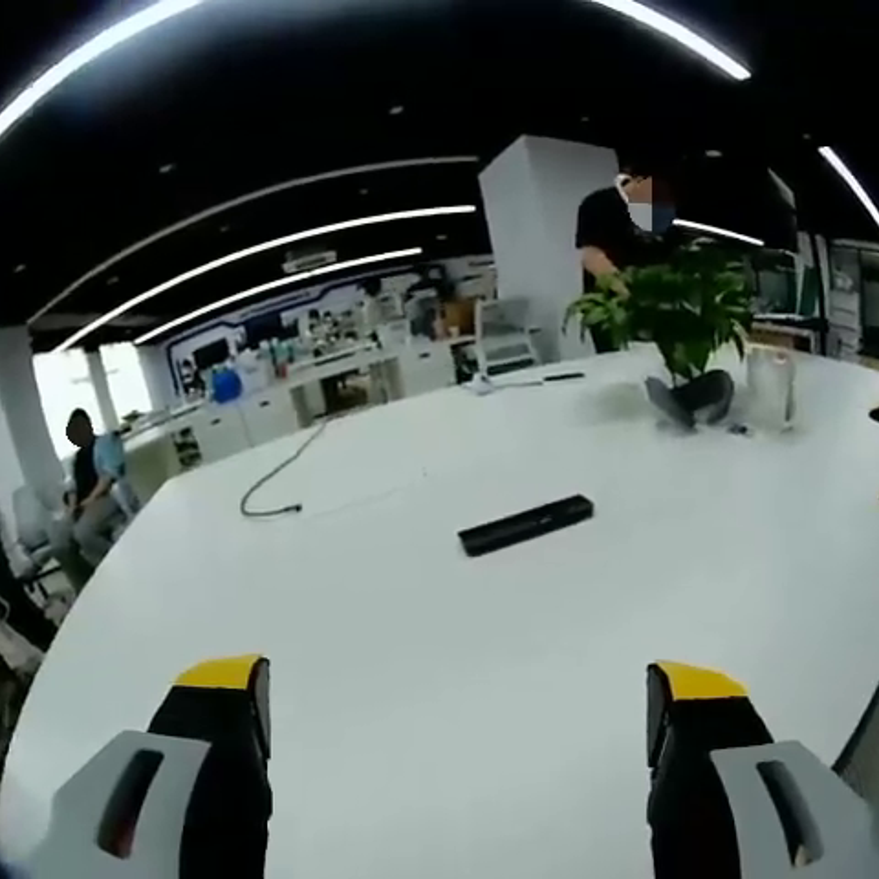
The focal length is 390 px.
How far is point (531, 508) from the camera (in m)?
0.456
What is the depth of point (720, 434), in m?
0.529
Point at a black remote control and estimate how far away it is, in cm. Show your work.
Position in the image: (526, 524)
Endpoints: (462, 546), (592, 505)
Size in pixels = sqrt((592 - 462)^2 + (546 - 505)^2) = 136 px
Physical size: about 15.0 cm
Depth = focal length * physical size / size in pixels = 390 * 15.0 / 136 = 43.0 cm
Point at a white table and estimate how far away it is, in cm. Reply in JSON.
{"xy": [407, 623], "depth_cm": 32.0}
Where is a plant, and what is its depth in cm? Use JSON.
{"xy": [672, 312], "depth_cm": 56.3}
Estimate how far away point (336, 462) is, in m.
0.743
